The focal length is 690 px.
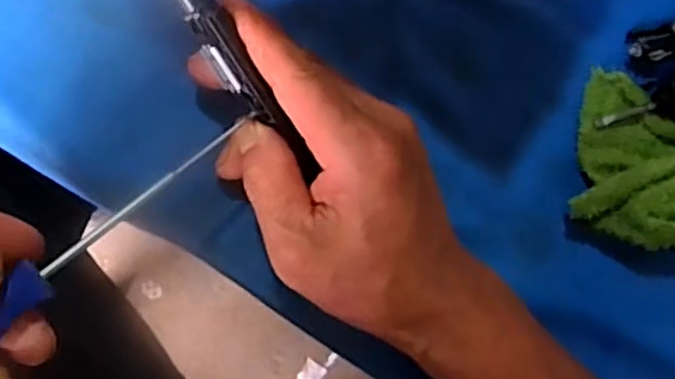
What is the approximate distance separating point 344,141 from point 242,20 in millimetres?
64

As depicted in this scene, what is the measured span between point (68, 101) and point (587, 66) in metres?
0.26

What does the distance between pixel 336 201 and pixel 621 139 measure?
17.1cm

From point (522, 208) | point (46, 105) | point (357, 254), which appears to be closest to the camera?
point (357, 254)

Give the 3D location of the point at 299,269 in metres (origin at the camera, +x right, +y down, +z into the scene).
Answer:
(-0.016, 0.031, 0.274)

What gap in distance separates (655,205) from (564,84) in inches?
2.84

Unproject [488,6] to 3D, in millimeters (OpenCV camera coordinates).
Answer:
(74, -91, 341)

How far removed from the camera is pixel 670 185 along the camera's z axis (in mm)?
336

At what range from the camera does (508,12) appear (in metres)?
0.34

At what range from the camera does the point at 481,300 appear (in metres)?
0.29

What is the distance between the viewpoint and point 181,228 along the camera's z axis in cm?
32.3

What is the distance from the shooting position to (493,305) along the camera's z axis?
296mm

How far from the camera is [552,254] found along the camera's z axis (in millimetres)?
353

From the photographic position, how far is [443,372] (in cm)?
29.2

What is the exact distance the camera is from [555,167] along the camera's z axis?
0.36 meters

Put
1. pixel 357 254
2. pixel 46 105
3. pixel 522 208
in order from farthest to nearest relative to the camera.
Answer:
pixel 522 208, pixel 46 105, pixel 357 254

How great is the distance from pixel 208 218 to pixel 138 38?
9.2 centimetres

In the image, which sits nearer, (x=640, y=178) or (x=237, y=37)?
(x=237, y=37)

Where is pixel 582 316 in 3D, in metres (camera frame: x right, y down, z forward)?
(0.120, 0.062, 0.355)

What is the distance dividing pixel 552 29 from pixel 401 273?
160 millimetres

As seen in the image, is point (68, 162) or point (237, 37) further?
point (68, 162)

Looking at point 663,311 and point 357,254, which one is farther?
point 663,311

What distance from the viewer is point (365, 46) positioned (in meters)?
0.34
